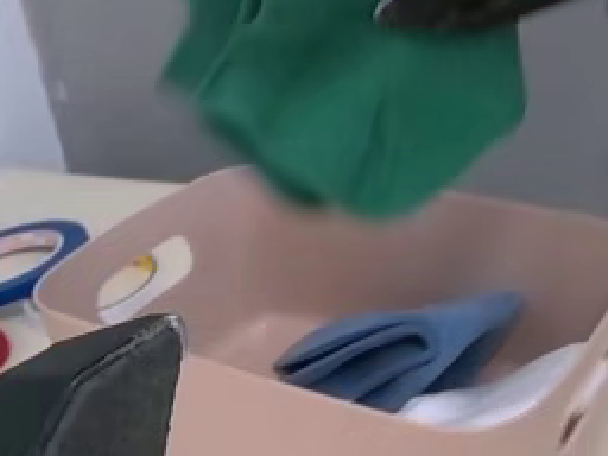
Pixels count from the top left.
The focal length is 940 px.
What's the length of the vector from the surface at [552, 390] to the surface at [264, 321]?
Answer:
Straight line: 0.235 m.
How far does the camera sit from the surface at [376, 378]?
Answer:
The depth is 0.409 m.
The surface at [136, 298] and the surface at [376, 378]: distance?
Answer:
I'd say 0.134 m.
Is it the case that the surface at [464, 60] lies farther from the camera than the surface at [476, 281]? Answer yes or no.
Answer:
No.
